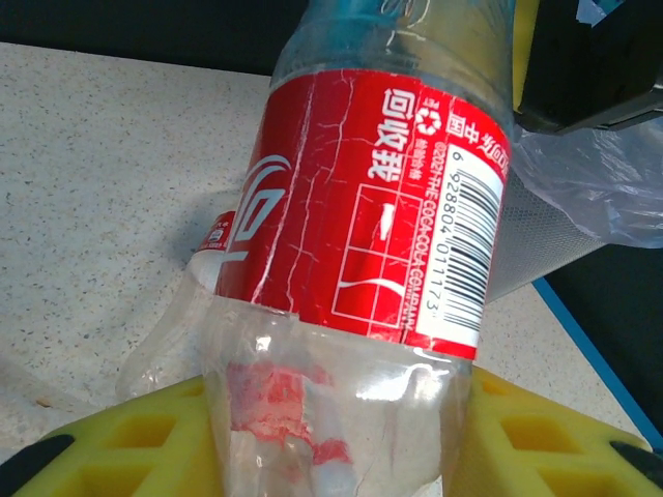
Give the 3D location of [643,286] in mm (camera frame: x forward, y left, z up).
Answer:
(589, -461, -57)

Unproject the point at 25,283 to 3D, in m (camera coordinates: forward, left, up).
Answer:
(0.274, 0.210, -0.024)

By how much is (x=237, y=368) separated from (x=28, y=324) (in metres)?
0.270

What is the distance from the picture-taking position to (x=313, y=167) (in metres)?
0.071

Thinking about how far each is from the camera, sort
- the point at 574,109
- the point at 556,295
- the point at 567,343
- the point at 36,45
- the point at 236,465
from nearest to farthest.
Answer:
1. the point at 236,465
2. the point at 574,109
3. the point at 36,45
4. the point at 567,343
5. the point at 556,295

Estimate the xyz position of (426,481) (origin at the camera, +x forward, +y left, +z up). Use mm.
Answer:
(68, -16, -40)

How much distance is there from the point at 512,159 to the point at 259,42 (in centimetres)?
40.8

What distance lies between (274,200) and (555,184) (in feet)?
0.756

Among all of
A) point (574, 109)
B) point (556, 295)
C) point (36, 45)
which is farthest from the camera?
point (556, 295)

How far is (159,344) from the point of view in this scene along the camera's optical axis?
0.977ft

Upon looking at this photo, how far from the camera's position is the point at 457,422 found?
69mm

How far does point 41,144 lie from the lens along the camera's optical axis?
33.6cm

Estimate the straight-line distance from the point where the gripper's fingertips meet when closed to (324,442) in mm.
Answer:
31

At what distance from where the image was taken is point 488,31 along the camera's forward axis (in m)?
0.078

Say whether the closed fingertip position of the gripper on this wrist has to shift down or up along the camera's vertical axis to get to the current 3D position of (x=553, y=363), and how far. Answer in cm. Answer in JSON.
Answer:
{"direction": "down", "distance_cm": 12.5}

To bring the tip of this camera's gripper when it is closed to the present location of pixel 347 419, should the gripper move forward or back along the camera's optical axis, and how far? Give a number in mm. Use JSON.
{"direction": "back", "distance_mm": 31}

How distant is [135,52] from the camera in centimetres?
45.1

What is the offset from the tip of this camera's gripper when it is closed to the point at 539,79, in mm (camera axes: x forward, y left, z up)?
(72, -85, 104)

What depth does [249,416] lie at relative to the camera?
64 mm

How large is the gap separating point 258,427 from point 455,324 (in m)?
0.037

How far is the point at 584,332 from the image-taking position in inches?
25.76

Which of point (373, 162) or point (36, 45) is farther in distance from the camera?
point (36, 45)

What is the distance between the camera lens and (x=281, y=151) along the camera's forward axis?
75 millimetres

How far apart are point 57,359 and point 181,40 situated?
379mm

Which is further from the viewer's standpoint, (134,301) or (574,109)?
(134,301)

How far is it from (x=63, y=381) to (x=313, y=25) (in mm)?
274
